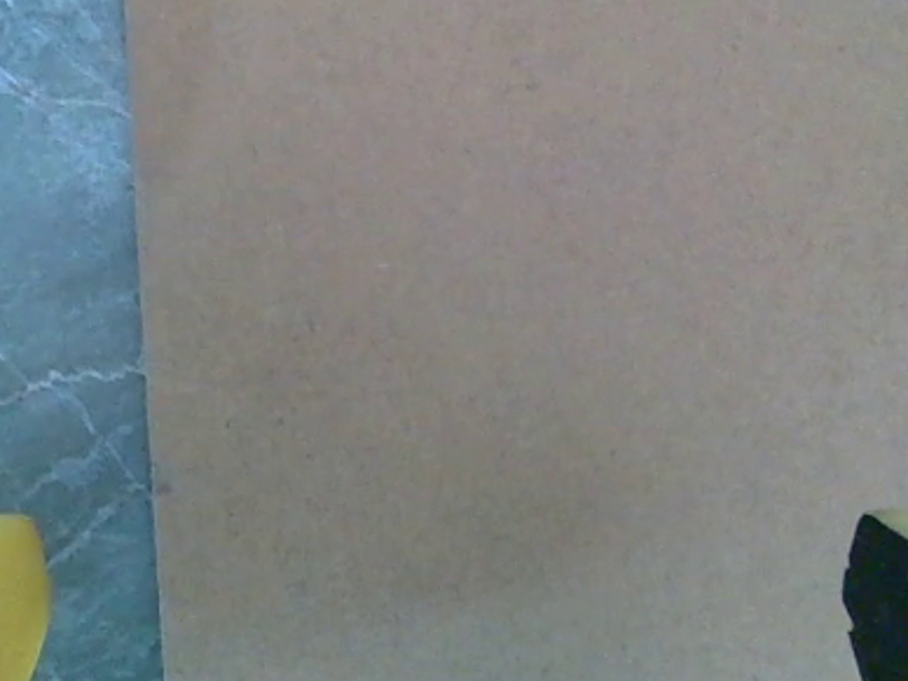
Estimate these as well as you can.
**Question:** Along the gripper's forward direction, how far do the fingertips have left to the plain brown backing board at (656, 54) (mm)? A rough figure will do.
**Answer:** 57 millimeters

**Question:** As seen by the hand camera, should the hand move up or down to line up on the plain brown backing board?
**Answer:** up

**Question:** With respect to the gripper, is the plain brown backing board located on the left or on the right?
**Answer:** right

